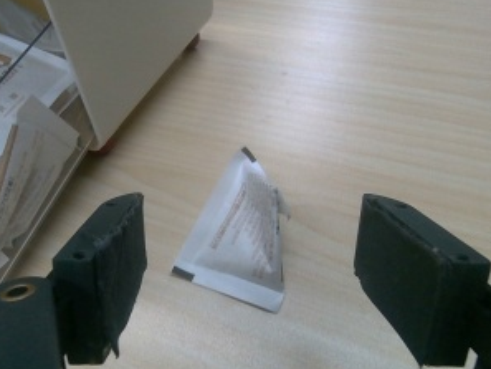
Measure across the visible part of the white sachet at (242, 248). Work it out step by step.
Real span ≈ 5.0 cm
Edges: (223, 294), (270, 184)
Span in the image = sqrt((270 - 223)^2 + (294 - 184)^2) = 120 px
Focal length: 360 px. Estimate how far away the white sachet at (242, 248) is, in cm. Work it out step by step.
Depth = focal length * real span / span in the image = 360 * 5.0 / 120 = 15.0 cm
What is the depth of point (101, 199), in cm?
18.5
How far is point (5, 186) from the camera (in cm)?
13.4
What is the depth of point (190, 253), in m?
0.162
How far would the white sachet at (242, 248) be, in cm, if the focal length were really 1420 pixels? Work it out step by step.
Depth = focal length * real span / span in the image = 1420 * 5.0 / 120 = 59.2 cm
